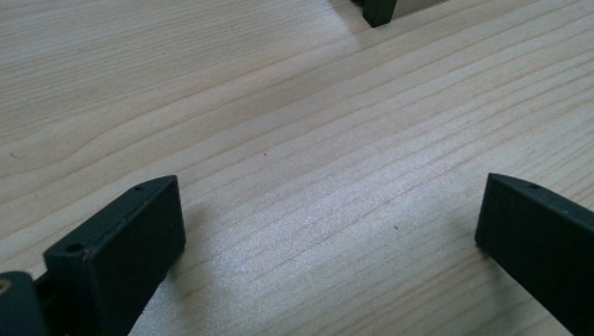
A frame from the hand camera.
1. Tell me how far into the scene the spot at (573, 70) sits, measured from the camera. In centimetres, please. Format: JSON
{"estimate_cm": 16.1}
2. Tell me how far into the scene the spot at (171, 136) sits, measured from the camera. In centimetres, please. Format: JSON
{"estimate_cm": 14.2}
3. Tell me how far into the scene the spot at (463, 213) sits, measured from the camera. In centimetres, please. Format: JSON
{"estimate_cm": 12.8}
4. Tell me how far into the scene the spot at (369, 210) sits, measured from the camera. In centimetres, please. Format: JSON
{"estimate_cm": 12.9}
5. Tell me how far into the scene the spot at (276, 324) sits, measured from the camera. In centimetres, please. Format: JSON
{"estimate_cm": 11.0}
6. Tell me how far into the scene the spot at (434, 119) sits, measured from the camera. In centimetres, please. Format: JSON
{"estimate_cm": 14.8}
